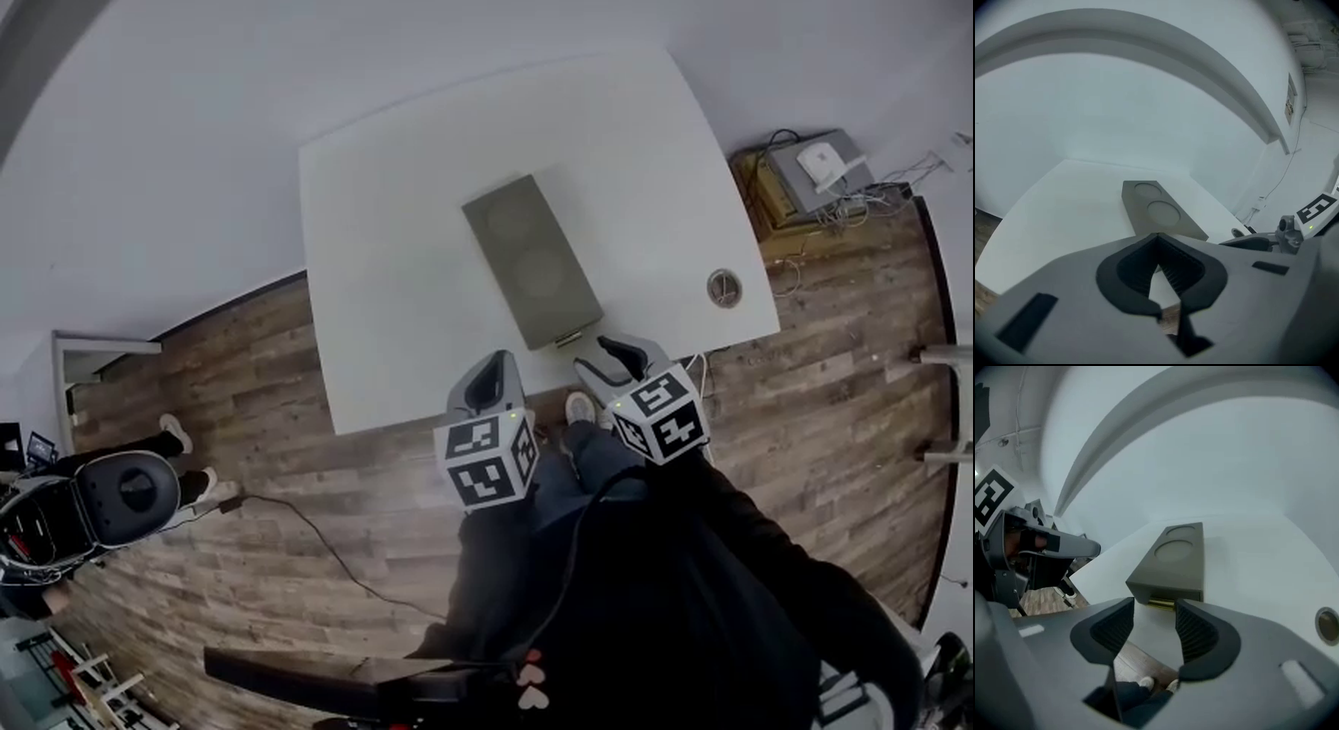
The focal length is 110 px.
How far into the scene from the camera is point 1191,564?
166mm

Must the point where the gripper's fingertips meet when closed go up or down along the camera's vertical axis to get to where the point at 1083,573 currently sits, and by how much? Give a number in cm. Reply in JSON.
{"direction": "down", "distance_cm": 5.6}

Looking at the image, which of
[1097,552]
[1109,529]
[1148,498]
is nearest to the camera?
[1097,552]

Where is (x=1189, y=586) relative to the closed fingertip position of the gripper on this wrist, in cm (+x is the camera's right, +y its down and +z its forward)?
(5.1, -0.3, 2.4)

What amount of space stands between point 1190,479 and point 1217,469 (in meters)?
0.14

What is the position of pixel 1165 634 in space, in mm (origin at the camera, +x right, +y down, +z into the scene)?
(14, 139, 146)

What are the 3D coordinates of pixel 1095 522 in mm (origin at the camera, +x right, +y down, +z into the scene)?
(-789, -333, 1247)

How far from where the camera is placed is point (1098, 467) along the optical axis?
2.438 feet

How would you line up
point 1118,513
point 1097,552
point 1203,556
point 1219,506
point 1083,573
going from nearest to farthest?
point 1097,552 → point 1203,556 → point 1083,573 → point 1219,506 → point 1118,513

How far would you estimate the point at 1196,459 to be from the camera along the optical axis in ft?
1.37

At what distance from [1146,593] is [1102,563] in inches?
13.28

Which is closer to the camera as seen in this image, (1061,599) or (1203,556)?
(1203,556)

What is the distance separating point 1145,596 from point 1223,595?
0.464ft

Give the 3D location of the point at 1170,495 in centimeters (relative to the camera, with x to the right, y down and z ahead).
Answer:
(8.3, -31.3, 59.4)

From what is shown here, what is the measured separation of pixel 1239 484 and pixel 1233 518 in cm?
16.4

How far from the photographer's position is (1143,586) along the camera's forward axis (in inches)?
6.19

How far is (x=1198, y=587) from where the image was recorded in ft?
0.41

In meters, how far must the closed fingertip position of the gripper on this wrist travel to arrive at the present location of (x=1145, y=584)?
0.05

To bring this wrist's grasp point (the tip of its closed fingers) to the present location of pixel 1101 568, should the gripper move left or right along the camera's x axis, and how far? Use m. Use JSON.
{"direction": "left", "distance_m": 0.210}

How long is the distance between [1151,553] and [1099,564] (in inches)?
12.40

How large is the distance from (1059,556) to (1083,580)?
1.027 feet

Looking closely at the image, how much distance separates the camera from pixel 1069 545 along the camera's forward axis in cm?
10.7

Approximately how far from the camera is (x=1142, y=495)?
27.33 inches

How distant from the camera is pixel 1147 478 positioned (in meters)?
0.60

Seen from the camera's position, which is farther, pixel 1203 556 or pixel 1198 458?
pixel 1198 458

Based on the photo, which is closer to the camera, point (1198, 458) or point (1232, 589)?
point (1232, 589)

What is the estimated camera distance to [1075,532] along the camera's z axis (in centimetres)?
202.1
